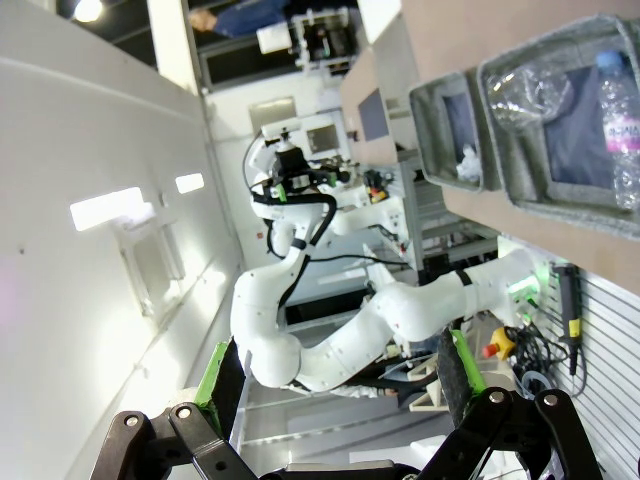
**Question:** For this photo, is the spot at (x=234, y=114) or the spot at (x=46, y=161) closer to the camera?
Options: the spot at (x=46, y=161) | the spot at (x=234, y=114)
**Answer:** the spot at (x=46, y=161)

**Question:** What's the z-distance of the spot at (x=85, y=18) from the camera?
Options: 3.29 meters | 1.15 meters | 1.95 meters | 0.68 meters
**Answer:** 3.29 meters

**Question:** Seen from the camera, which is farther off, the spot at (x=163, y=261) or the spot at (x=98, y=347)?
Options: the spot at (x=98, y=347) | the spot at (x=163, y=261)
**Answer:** the spot at (x=163, y=261)

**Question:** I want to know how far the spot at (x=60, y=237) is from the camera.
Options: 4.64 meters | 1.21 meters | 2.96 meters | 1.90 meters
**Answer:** 1.90 meters

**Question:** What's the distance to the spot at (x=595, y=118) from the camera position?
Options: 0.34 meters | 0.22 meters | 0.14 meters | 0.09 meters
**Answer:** 0.34 meters

